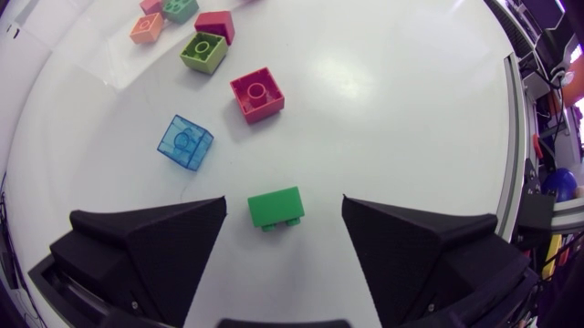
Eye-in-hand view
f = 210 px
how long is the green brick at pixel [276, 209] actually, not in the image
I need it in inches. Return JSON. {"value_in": 1.2}
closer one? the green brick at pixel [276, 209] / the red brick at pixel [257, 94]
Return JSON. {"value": "green brick"}
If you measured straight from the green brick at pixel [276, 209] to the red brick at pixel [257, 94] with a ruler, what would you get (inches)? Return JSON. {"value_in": 3.5}
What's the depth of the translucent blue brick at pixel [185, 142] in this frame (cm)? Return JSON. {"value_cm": 14.0}
